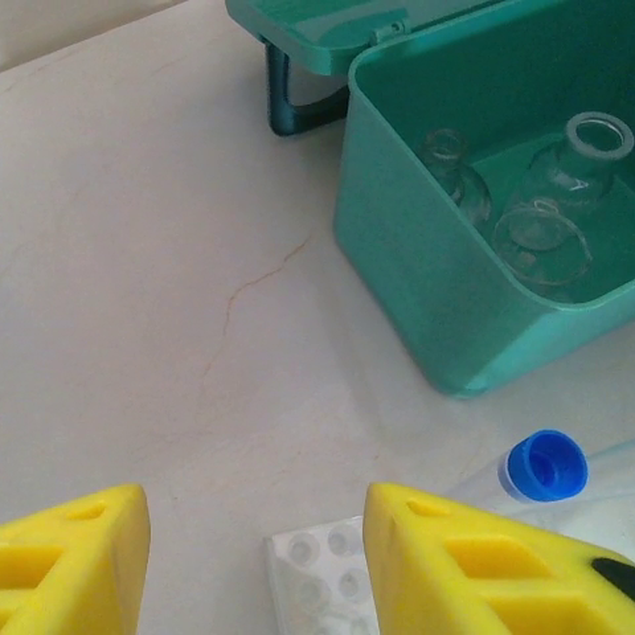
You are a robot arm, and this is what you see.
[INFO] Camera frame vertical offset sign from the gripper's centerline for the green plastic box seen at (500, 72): up
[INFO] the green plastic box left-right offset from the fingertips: 145 millimeters right
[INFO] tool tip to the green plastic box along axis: 265 millimeters
